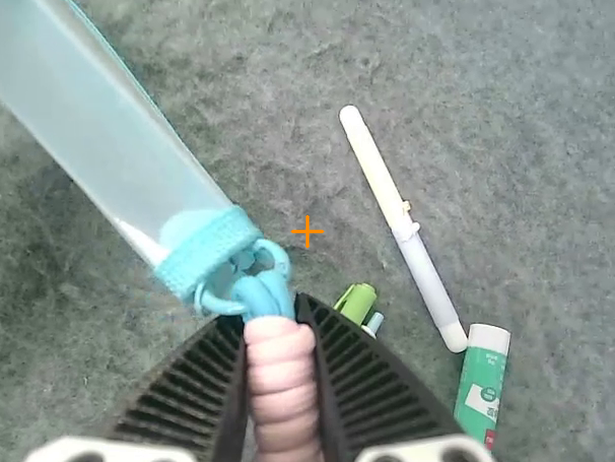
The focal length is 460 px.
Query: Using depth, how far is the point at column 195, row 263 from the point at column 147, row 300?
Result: 0.115 m
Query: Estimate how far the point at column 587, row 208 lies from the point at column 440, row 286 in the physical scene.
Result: 0.116 m
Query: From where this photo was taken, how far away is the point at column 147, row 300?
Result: 0.220 m
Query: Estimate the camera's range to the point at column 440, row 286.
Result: 0.237 m
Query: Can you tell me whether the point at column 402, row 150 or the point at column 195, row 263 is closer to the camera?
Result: The point at column 195, row 263
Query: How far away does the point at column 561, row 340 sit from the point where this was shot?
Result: 0.248 m
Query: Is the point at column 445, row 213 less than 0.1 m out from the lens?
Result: No
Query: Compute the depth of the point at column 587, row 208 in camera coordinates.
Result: 0.275 m
